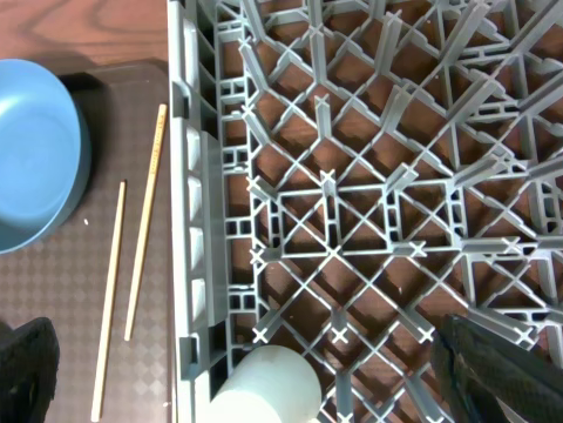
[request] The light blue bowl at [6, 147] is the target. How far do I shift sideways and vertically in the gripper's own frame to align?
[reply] left by 27.1 centimetres, down by 4.5 centimetres
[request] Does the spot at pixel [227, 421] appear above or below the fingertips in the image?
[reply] below
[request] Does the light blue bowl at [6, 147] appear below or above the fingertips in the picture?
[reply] above
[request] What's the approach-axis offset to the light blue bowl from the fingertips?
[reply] about 35.3 centimetres
